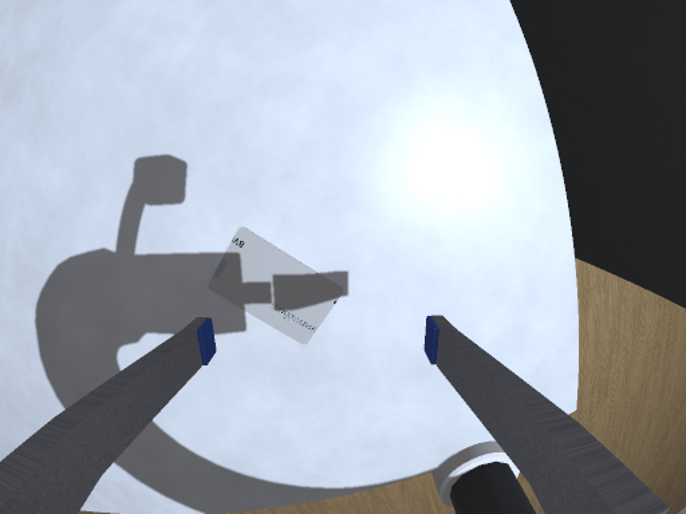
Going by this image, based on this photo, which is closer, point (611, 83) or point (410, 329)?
point (410, 329)

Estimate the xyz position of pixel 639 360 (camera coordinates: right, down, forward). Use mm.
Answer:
(1503, 526, 1309)

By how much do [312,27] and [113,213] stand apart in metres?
0.199

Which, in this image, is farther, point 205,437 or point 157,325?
point 205,437

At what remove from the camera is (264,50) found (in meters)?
0.210

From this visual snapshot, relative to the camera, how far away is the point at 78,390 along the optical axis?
269mm

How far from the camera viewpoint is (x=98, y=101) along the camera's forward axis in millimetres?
209

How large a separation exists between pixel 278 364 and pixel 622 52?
0.579 metres

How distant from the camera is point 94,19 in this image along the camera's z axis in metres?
0.191

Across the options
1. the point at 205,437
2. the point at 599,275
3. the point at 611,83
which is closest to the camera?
the point at 205,437

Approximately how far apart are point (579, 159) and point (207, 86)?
2.034 feet

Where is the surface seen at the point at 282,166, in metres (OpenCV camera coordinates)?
(-0.041, -0.060, 0.230)

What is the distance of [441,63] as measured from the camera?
0.217m

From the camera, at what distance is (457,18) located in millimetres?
208

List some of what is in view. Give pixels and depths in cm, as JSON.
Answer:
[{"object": "card", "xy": [273, 287], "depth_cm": 24.9}]

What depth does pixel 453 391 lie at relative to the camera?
0.280 metres

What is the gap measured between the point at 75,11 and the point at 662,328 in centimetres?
222.5

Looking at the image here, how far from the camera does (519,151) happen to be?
23.4cm
